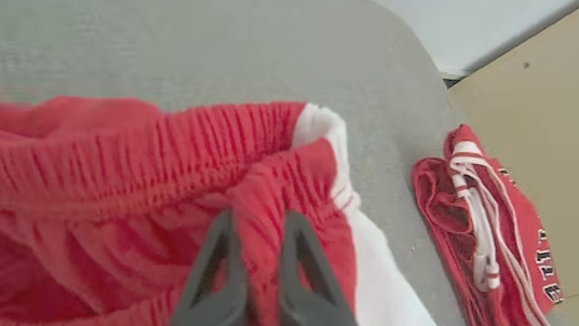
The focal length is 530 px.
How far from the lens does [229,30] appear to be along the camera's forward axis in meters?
0.346

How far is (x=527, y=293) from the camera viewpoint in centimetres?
38.0

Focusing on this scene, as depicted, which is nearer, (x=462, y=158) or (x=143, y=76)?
(x=143, y=76)

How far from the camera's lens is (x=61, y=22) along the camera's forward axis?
251mm

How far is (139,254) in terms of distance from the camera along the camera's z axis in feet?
0.421

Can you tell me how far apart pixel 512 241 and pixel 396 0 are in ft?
1.855

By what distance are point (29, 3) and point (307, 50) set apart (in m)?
0.210

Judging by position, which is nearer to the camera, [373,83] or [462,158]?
[462,158]

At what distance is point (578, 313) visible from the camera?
111.6 cm

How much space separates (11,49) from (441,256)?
0.313m

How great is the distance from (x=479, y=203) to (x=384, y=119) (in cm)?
9.8

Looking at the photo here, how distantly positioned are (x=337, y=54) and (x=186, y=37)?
0.523 feet

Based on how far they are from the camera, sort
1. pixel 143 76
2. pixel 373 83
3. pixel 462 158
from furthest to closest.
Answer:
pixel 373 83, pixel 462 158, pixel 143 76

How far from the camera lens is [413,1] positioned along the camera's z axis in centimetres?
90.2

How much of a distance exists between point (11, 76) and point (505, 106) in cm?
119.2

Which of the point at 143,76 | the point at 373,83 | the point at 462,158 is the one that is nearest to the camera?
the point at 143,76

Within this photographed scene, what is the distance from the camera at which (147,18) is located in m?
0.297

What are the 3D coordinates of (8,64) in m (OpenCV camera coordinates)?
(-0.119, -0.043, 0.217)

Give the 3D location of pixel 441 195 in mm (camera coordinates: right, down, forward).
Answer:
(113, 25, 398)

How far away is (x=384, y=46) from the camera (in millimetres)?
519

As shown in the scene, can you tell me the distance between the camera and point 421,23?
3.240 feet

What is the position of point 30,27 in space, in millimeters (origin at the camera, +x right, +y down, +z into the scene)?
(-118, -63, 236)
